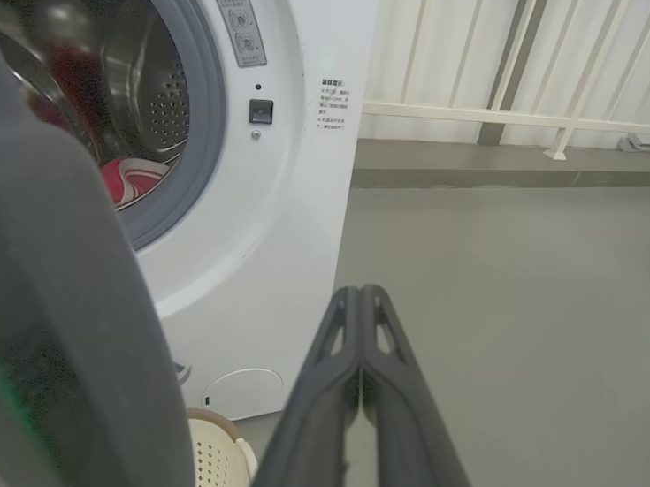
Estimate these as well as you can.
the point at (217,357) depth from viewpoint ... 528 mm
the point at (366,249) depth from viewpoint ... 1062 mm
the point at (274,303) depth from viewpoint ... 506 mm
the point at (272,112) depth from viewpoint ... 389 mm
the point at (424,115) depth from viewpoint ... 1411 mm
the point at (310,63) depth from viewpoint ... 359 mm
